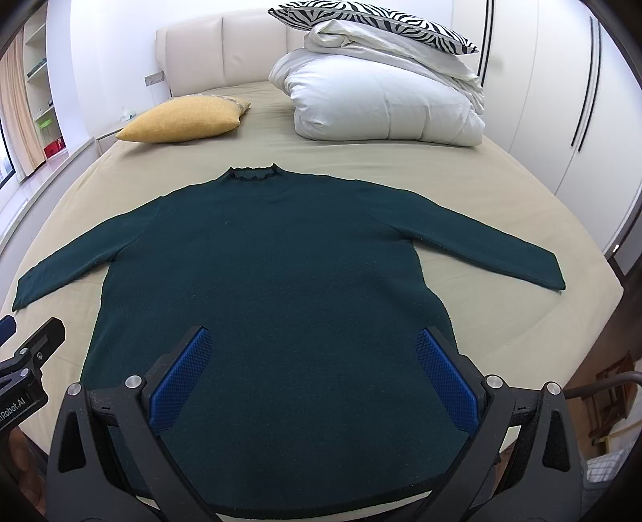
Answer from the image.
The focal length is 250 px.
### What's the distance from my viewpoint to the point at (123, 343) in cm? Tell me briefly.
The distance from the camera to the point at (123, 343) is 23.3 centimeters.

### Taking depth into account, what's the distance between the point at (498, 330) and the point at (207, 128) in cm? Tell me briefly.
The distance from the point at (498, 330) to the point at (207, 128) is 84.9 centimeters.

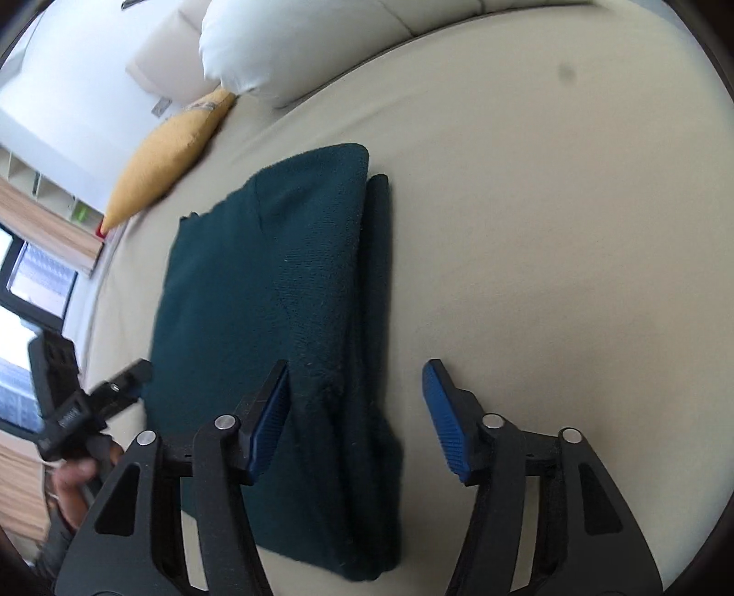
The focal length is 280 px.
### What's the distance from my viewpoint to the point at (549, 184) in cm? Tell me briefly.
The distance from the camera to the point at (549, 184) is 14.7 centimeters.

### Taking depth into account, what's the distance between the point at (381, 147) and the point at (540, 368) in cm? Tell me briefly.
The distance from the point at (381, 147) to the point at (540, 368) is 22.0 centimeters.

